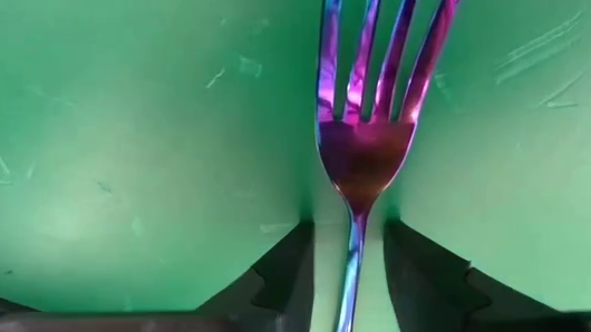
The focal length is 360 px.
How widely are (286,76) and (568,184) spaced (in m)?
0.085

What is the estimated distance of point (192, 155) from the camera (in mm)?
102

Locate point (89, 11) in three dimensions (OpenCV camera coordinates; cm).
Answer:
(-4.7, -3.5, 8.6)

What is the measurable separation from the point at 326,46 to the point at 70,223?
0.316ft

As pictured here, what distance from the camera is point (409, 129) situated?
92 millimetres

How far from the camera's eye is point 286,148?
9.9 cm

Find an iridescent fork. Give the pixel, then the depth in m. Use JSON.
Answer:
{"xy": [366, 140], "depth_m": 0.092}

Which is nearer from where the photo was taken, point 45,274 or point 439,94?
point 439,94

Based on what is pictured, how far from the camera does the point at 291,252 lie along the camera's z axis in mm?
81

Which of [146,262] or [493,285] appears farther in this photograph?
[146,262]

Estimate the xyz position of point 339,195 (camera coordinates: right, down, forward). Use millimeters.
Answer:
(13, 9, 105)

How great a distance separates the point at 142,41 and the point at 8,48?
0.110 feet

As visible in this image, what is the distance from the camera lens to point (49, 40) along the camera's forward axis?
0.090m

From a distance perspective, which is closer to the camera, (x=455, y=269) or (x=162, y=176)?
(x=455, y=269)

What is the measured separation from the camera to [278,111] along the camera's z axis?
0.311ft

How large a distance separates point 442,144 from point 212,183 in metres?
0.065

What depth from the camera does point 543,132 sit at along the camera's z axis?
92 millimetres

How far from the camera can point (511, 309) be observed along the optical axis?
2.20 inches
